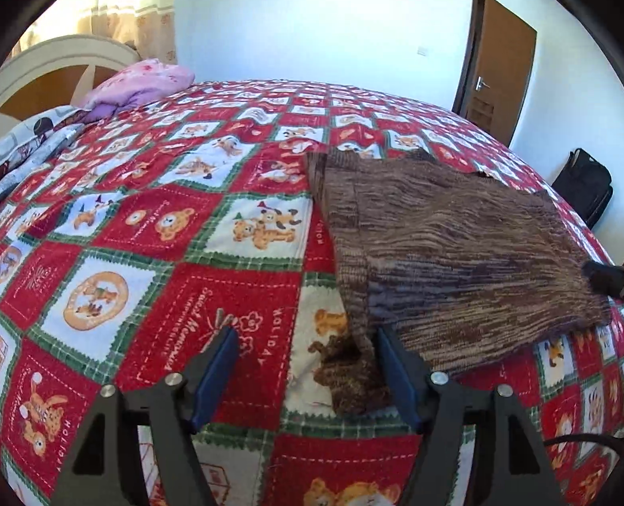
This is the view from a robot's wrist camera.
1. For this image, determine the depth of the spot at (317, 169). Answer in a sentence.
That's 236 mm.
2. What's the z-distance of the brown striped knit garment at (453, 250) from the camera? Answer in a sentence.
The depth is 150 mm.
3. Camera-to-red patchwork bedspread at (153, 234) range? Tell me briefly.
Depth: 162 mm.
4. Please report the distance between the lens and the spot at (158, 325). Answer in a sentence.
That's 112 mm.
5. Guess how far the spot at (279, 234) is from the lens. Tell me briefly.
Close to 182 mm.
6. If you stretched a string from the brown striped knit garment at (453, 250) straight to the red patchwork bedspread at (153, 234), how long would it be? Answer in a sentence.
That's roughly 222 mm.
7. Quick one: the spot at (383, 251) nearer the lens than the spot at (435, 97)?
yes
